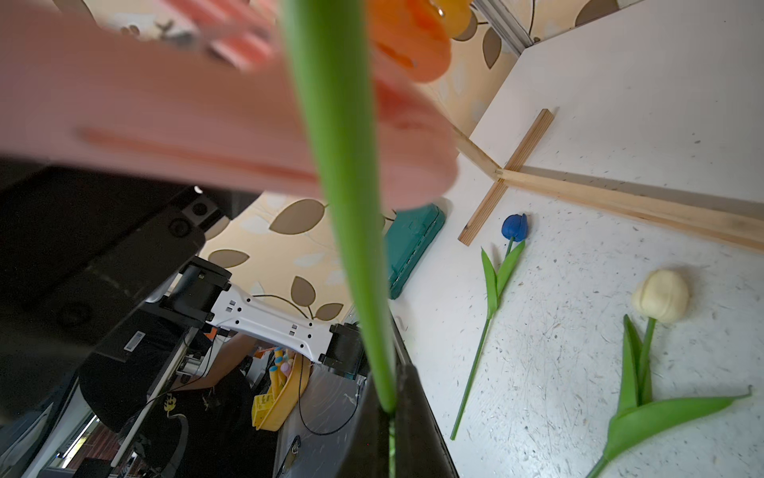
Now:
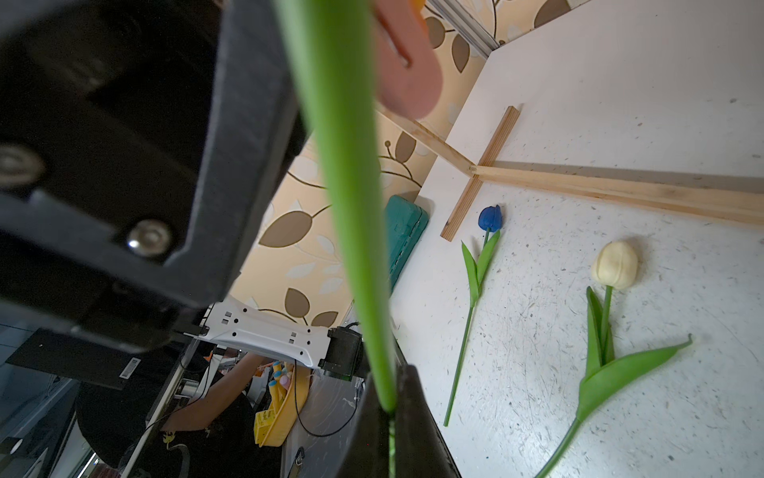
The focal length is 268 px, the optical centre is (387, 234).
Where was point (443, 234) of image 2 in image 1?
[461, 238]
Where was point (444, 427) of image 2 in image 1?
[450, 440]
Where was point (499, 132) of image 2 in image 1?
[530, 136]
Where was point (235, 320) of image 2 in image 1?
[239, 309]
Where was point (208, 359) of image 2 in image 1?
[210, 337]
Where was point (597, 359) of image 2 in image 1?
[633, 397]
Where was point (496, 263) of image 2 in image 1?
[517, 276]
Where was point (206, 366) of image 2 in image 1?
[208, 346]
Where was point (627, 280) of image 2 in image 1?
[675, 315]
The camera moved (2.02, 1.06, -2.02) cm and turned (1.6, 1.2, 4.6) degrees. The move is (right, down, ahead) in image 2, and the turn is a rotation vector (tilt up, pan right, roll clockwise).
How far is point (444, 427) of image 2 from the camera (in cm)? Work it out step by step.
In image 1: (450, 440)
Lens distortion: small, but non-square pixels can throw off triangulation
Depth ≈ 39.0 cm
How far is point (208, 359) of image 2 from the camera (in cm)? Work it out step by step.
In image 1: (210, 337)
Lens distortion: small, but non-square pixels can throw off triangulation
Depth ≈ 83.3 cm
